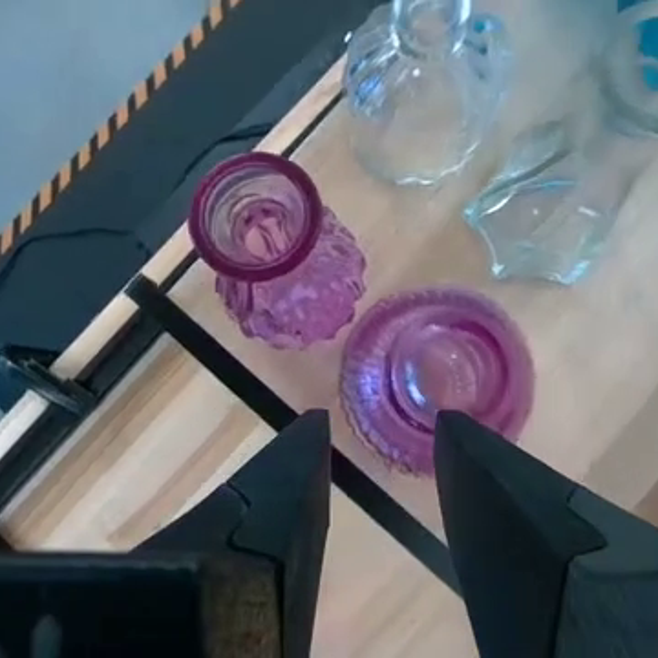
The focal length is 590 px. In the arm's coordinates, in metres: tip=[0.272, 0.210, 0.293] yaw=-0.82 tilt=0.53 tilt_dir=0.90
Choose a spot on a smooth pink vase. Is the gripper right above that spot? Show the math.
Smooth pink vase: at (439, 373)
Where the gripper would land: (392, 438)
Offset right in the image ≈ 0.012 m
Offset up in the image ≈ 0.016 m
Image right, in the arm's axes = (cos(yaw), sin(yaw)) = (cos(-0.82), sin(-0.82)) = (0.682, -0.731)
Image up, in the arm's axes = (-sin(yaw), cos(yaw)) = (0.731, 0.682)
Move = offset right × image right + offset up × image up = 0.012 × (0.682, -0.731) + 0.016 × (0.731, 0.682) = (0.020, 0.002) m
Goal = tip + move = (0.272, 0.210) + (0.020, 0.002) = (0.292, 0.212) m
Length of the move = √(0.020² + 0.002²) = 0.02010 m
Lined up (within 0.02 m)? 0.02010 ≥ 0.02, so no
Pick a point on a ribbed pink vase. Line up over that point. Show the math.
Ribbed pink vase: at (256, 247)
Where the gripper would land: (392, 438)
Offset right in the image ≈ -0.036 m
Offset up in the image ≈ 0.053 m
Image right, in the arm's axes = (cos(yaw), sin(yaw)) = (cos(-0.82), sin(-0.82)) = (0.682, -0.731)
Image up, in the arm's axes = (-sin(yaw), cos(yaw)) = (0.731, 0.682)
Move = offset right × image right + offset up × image up = -0.036 × (0.682, -0.731) + 0.053 × (0.731, 0.682) = (0.014, 0.062) m
Goal = tip + move = (0.272, 0.210) + (0.014, 0.062) = (0.286, 0.272) m
Length of the move = √(0.014² + 0.062²) = 0.064 m
Lined up before the move (within 0.02 m)? 0.064 ≥ 0.02, so no
